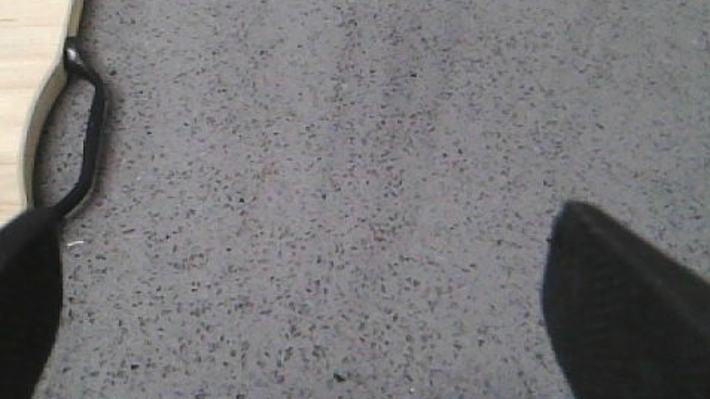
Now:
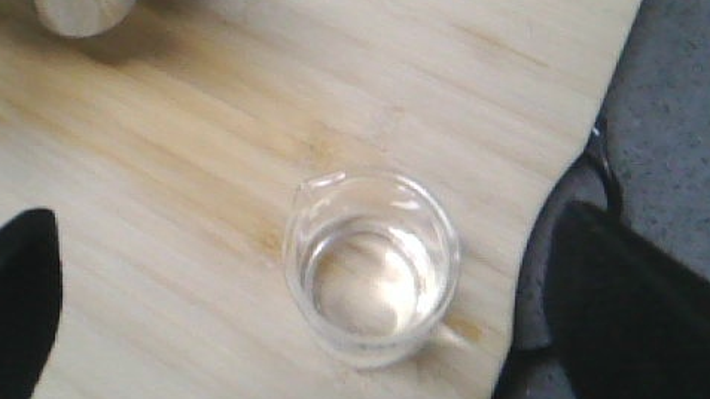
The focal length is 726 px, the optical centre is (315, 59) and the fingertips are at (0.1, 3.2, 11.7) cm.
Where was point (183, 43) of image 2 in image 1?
out of view
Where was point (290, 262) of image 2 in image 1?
out of view
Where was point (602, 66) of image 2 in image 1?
[61, 4]
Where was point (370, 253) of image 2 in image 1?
out of view
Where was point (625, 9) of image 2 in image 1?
out of view
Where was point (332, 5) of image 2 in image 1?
out of view
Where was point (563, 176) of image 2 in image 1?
[47, 83]
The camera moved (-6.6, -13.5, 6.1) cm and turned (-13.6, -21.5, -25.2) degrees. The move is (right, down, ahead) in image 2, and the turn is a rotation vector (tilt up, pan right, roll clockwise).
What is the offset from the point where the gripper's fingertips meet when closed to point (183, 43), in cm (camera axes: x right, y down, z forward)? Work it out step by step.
In image 1: out of view, so can't triangulate
Depth ~ 30.3 cm
Right of the camera = (x - centre x) * depth / focal length = (183 - 315) * 30.3 / 726 = -5.5 cm
Down from the camera = (y - centre y) * depth / focal length = (43 - 59) * 30.3 / 726 = -0.7 cm
Offset = (right, down, depth) - fingertips = (-5.5, -0.7, 30.3) - (0.1, 3.2, 11.7) = (-5.6, -3.9, 18.6) cm
Between the fingers? no
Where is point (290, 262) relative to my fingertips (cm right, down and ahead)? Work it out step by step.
In image 1: out of view, so can't triangulate
Depth ~ 25.0 cm
Right of the camera = (x - centre x) * depth / focal length = (290 - 315) * 25.0 / 726 = -0.9 cm
Down from the camera = (y - centre y) * depth / focal length = (262 - 59) * 25.0 / 726 = 7.0 cm
Offset = (right, down, depth) - fingertips = (-0.9, 7.0, 25.0) - (0.1, 3.2, 11.7) = (-1.0, 3.8, 13.3) cm
Between the fingers? no
